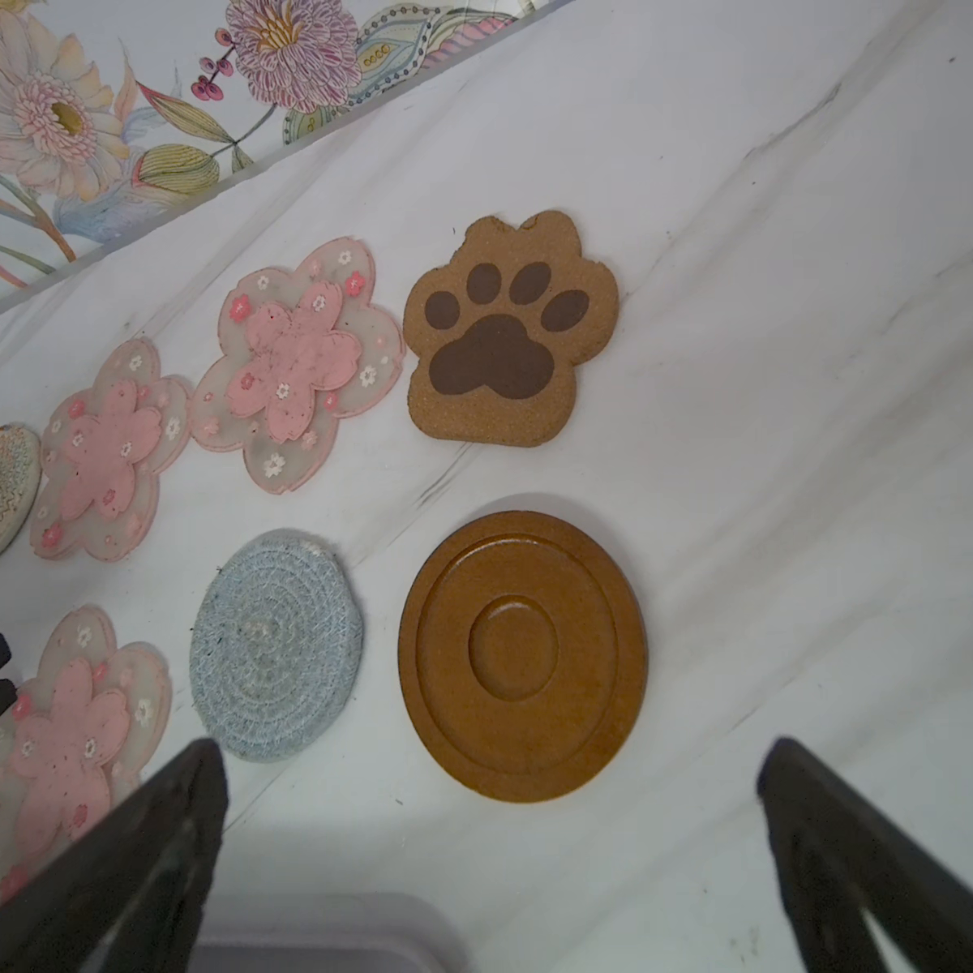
Q1. What's the fingertip-to-target distance if the target is the round brown wooden disc coaster at (520, 657) in centimeters?
A1. 14.1 cm

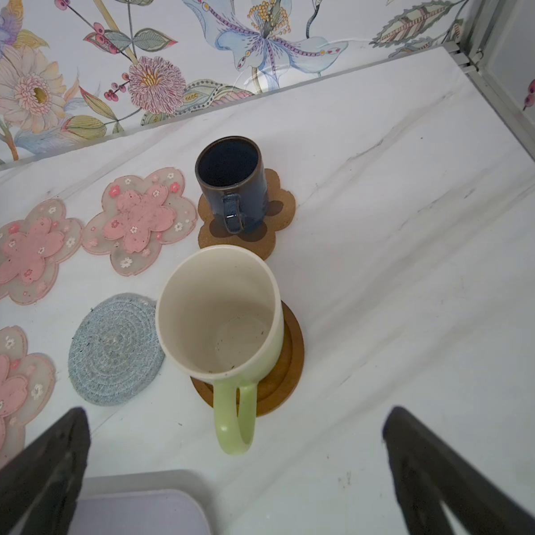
Q2. What's the fingertip-to-target distance if the target is the wooden disc in centimeters?
A2. 17.8 cm

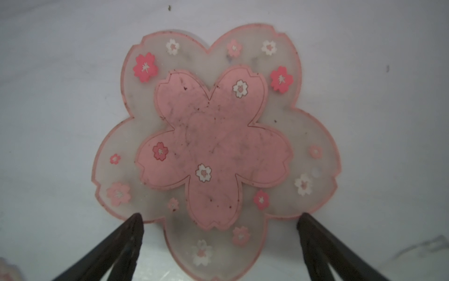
Q3. What's the fingertip-to-target distance if the target is the pink flower coaster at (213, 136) in centimeters?
A3. 4.9 cm

